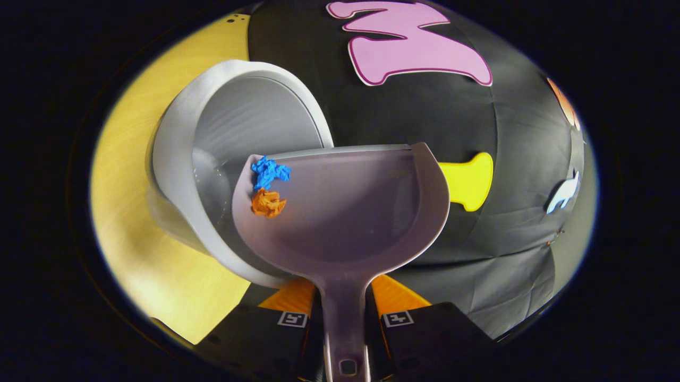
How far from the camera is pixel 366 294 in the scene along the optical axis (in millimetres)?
92

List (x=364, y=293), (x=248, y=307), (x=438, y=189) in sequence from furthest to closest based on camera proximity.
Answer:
(x=438, y=189)
(x=364, y=293)
(x=248, y=307)

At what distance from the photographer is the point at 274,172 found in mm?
174

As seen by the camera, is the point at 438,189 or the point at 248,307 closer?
the point at 248,307

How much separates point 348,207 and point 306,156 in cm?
8.0

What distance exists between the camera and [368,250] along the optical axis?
5.97 inches

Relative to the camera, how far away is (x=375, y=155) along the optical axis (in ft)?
0.600

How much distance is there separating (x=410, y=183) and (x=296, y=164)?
128 millimetres

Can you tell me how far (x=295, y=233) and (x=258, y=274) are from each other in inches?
2.54

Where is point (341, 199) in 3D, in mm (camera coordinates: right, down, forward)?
(0, 5, 173)

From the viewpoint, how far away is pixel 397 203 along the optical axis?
16.7 cm

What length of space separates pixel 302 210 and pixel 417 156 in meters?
0.146

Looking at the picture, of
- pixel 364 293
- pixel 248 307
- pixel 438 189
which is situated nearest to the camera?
pixel 248 307

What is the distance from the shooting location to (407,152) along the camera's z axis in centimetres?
18.3

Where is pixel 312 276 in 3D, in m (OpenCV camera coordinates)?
(-0.020, 0.065, 0.106)

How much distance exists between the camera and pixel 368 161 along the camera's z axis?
0.182 meters

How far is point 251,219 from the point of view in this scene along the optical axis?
0.146 meters

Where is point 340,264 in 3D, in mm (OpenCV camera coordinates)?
(0, 70, 140)

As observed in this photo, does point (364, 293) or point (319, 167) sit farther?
point (319, 167)

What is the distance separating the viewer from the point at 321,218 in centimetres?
16.7

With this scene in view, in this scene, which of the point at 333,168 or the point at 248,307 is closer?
the point at 248,307

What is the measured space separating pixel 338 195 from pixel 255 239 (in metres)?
0.095

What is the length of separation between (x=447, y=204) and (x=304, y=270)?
0.134m
